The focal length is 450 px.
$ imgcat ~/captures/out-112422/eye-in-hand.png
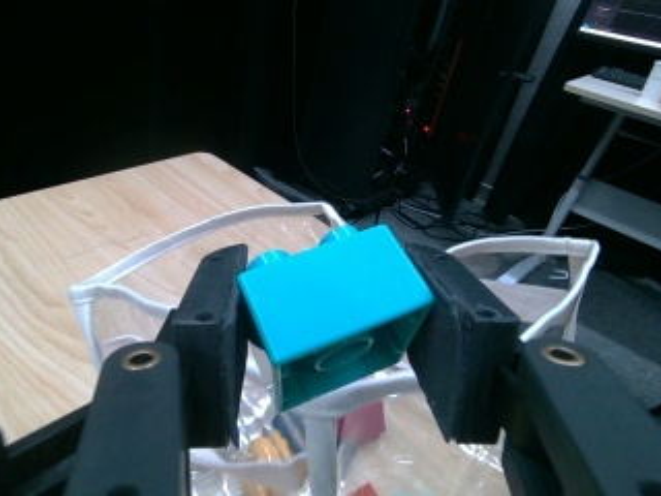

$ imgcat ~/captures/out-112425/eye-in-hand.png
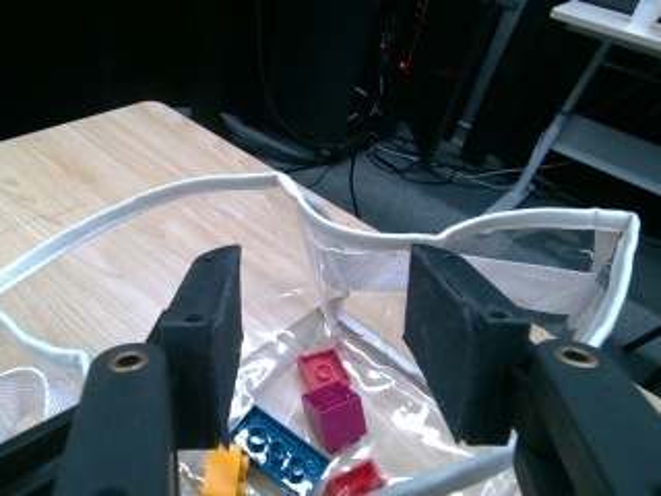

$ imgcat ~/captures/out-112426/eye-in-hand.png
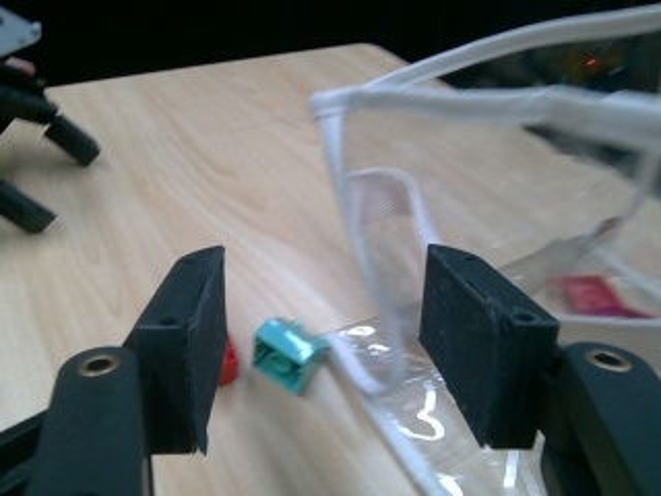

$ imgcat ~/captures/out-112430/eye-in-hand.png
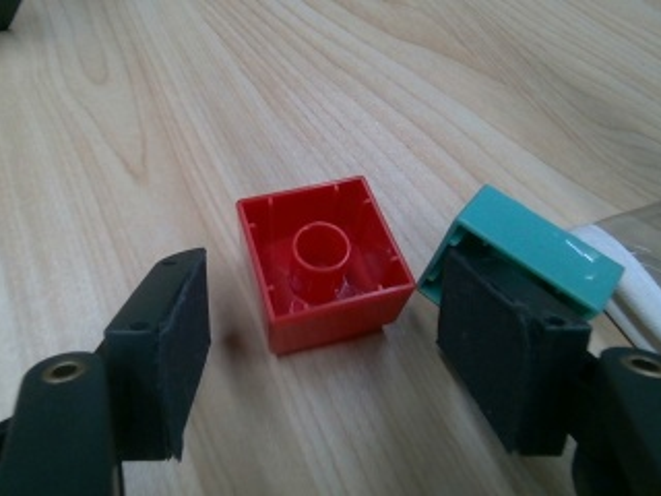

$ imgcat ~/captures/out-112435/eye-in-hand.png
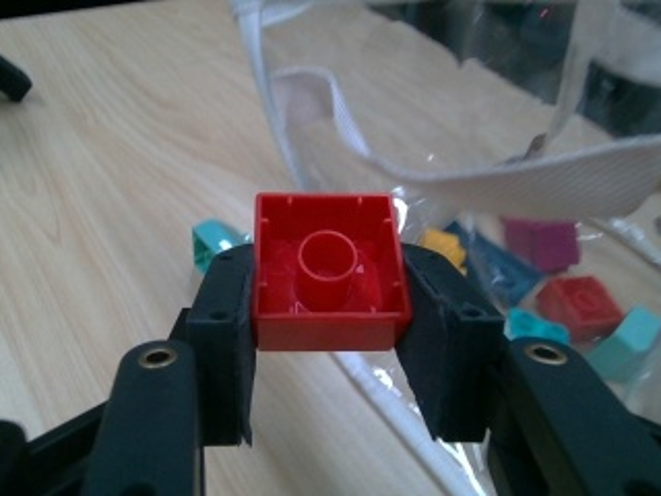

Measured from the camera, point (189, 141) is 0.34 m away.
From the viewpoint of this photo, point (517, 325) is 0.26 m away.
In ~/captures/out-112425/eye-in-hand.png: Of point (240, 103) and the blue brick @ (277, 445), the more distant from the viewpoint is point (240, 103).
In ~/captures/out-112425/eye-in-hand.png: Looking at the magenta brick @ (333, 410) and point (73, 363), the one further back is the magenta brick @ (333, 410).
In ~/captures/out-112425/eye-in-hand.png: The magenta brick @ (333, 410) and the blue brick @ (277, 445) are 0.04 m apart.
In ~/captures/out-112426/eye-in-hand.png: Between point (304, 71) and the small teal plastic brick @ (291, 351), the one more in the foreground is the small teal plastic brick @ (291, 351).
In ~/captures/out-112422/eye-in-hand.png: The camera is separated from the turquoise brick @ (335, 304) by 0.08 m.
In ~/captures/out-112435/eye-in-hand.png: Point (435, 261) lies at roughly 0.10 m from the camera.
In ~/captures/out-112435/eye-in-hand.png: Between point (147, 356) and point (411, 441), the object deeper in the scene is point (411, 441).
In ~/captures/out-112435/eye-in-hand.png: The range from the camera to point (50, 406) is 0.19 m.
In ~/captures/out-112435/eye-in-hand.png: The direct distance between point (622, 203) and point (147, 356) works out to 0.12 m.
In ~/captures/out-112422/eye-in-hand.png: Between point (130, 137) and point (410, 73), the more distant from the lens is point (410, 73).
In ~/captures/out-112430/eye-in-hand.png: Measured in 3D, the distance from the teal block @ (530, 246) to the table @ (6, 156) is 0.15 m.
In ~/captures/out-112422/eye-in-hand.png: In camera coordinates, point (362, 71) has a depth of 1.54 m.
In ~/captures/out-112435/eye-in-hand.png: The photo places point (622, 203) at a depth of 0.12 m.
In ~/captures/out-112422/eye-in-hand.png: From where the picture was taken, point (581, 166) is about 1.79 m away.
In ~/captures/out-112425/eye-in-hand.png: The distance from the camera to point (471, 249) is 0.23 m.
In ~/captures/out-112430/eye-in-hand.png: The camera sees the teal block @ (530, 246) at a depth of 0.08 m.
